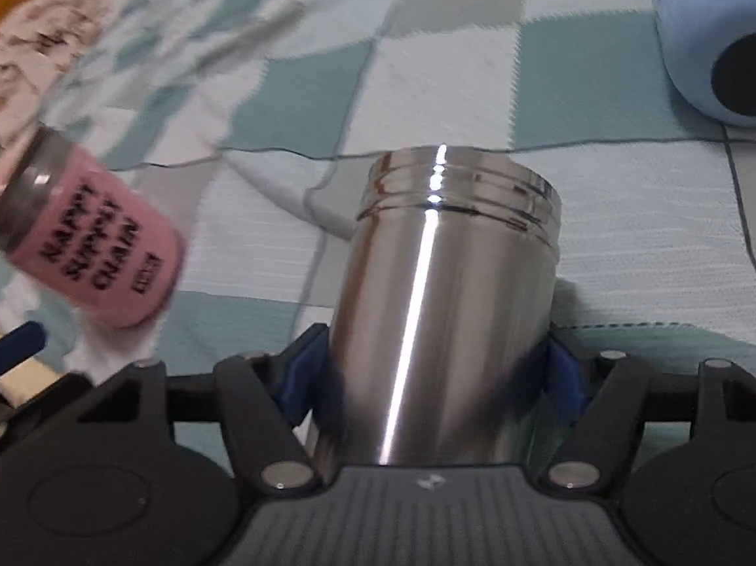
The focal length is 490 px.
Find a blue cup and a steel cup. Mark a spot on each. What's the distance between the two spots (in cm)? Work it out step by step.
Blue cup: pixel (740, 6), depth ≈ 14.2 cm
Steel cup: pixel (439, 301), depth ≈ 10.6 cm
Difference across the image ≈ 14.8 cm
Depth difference = 14.2 - 10.6 = 3.6 cm
Straight-line distance = √(difference across the image² + depth difference²) = √(14.8² + 3.6²) = 15.2 cm
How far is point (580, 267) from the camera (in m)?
0.178
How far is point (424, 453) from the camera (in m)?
0.095
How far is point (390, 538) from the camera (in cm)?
4.7
